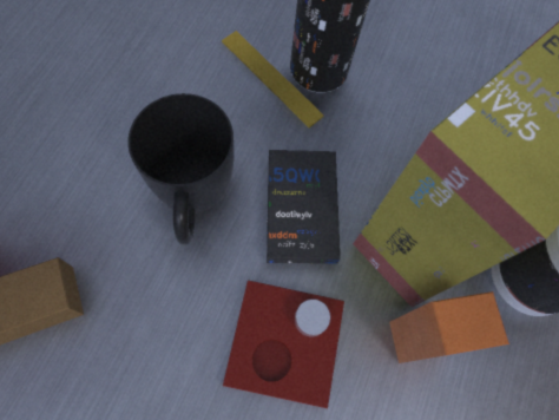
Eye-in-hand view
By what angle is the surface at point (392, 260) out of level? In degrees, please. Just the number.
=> 90
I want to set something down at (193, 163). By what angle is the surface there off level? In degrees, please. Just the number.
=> 0
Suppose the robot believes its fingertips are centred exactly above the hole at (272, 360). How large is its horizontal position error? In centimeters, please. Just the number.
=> 4
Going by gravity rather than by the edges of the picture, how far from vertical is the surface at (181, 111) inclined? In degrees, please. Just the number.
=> 2
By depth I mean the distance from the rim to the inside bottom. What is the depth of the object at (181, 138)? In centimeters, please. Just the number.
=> 7
